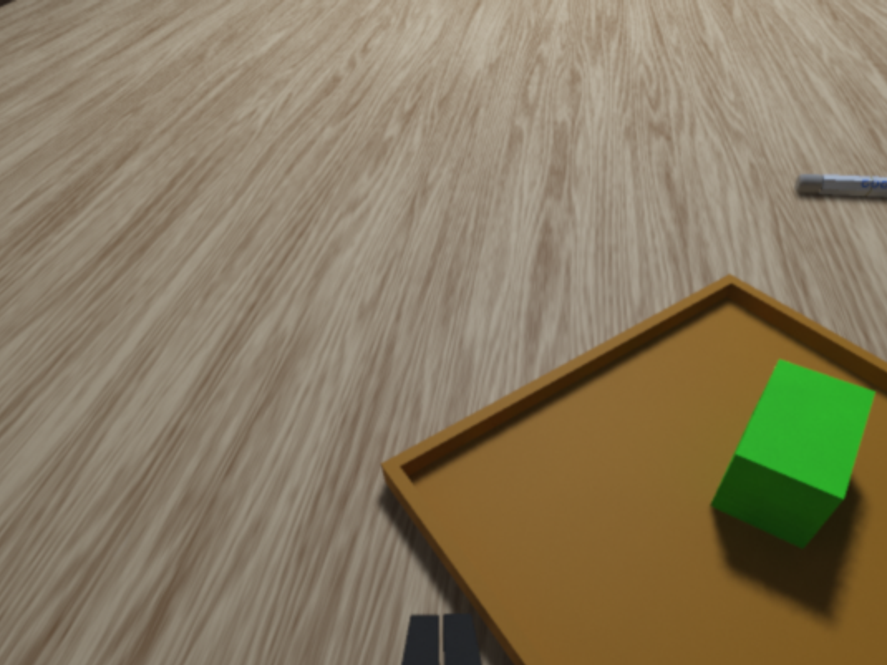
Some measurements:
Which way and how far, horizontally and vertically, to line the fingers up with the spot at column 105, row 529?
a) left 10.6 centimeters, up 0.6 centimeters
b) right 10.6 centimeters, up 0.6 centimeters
a
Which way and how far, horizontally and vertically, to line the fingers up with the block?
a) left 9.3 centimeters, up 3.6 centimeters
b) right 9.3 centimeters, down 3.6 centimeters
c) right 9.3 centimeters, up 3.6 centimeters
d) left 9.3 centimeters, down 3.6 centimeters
c
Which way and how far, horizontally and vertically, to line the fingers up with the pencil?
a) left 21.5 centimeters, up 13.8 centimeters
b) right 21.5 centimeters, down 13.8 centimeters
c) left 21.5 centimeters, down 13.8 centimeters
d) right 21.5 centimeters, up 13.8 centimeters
d
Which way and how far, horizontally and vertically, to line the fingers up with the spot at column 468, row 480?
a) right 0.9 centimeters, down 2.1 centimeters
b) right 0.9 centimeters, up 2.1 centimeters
b
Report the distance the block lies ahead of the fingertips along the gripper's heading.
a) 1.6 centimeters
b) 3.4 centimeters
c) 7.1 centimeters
b
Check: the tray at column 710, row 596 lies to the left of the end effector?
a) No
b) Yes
a
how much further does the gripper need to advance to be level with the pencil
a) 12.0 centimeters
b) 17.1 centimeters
b
